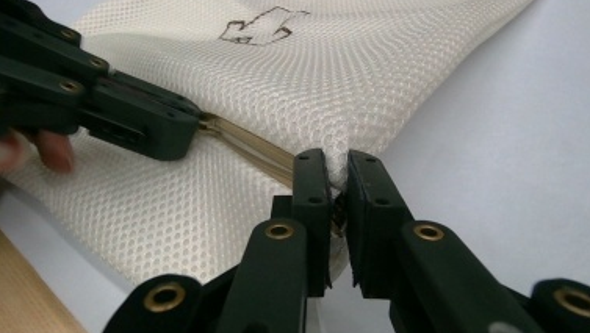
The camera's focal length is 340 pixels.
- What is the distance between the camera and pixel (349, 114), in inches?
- 4.4 in
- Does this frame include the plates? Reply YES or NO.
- NO
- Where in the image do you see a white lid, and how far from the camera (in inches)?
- I don't see the white lid anywhere in the frame.
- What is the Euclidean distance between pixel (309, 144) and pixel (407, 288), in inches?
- 2.2 in
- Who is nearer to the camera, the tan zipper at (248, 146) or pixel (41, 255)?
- The tan zipper at (248, 146)
